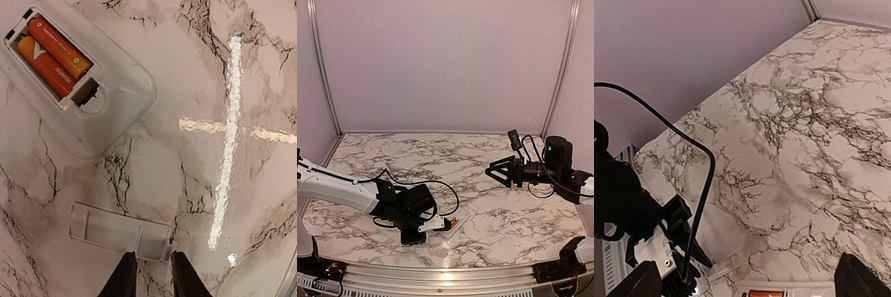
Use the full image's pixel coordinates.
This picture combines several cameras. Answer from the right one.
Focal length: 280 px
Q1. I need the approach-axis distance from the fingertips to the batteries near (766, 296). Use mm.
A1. 111

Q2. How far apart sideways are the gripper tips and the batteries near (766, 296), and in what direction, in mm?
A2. right: 26

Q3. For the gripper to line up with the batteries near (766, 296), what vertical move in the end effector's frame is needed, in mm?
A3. down: 210

